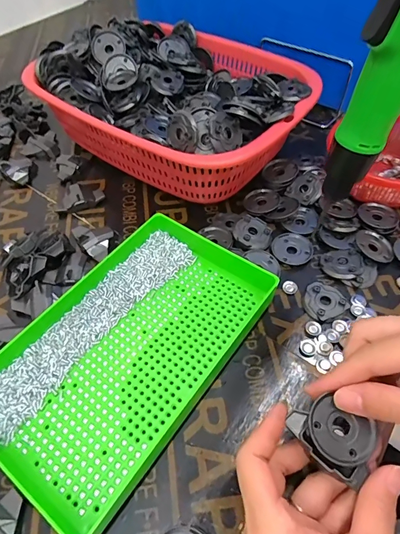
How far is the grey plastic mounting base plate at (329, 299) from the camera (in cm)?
35.6
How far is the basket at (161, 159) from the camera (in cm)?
47.2
